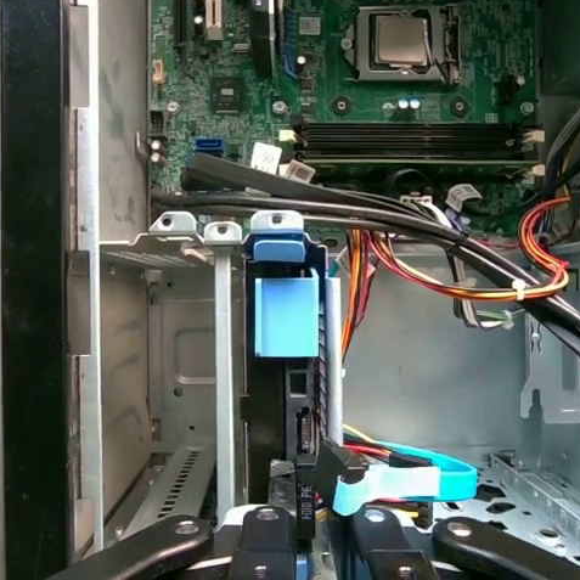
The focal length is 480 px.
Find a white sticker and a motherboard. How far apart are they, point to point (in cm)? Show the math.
White sticker: pixel (461, 191), depth ≈ 28.4 cm
Motherboard: pixel (397, 94), depth ≈ 29.9 cm
Offset across the image ≈ 7.3 cm
Depth offset = 29.9 - 28.4 = 1.5 cm
Distance = √(offset across the image² + depth offset²) = √(7.3² + 1.5²) = 7.5 cm
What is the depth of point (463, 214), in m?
0.294
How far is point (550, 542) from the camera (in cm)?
21.3
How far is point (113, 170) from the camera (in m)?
0.238
